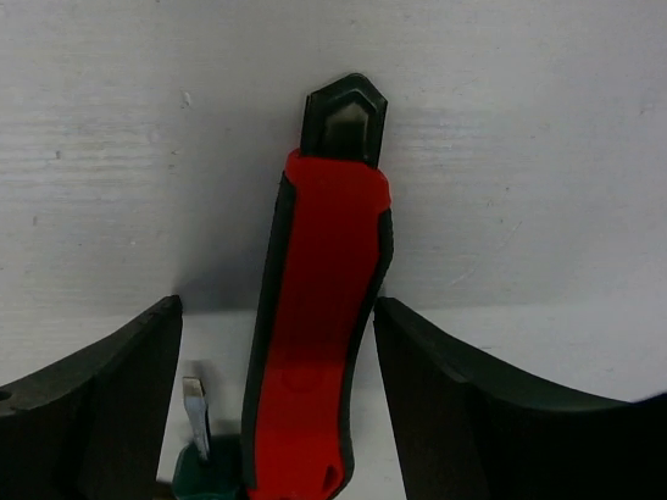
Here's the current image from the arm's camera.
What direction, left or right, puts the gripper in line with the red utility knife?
That's right.
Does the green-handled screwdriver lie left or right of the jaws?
Left.
